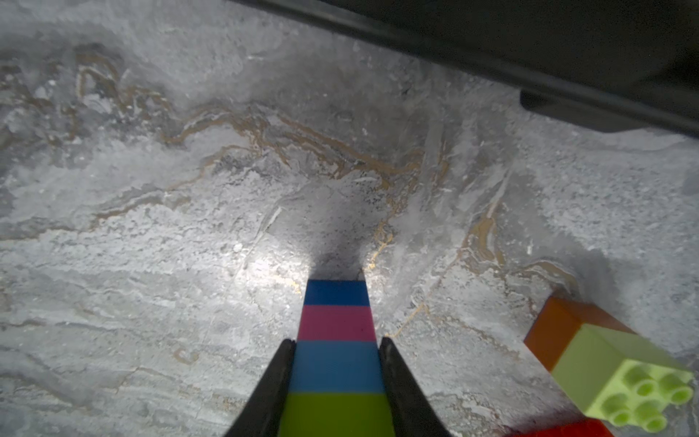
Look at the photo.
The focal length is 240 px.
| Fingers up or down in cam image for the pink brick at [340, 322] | up |
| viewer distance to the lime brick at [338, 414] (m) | 0.065 |
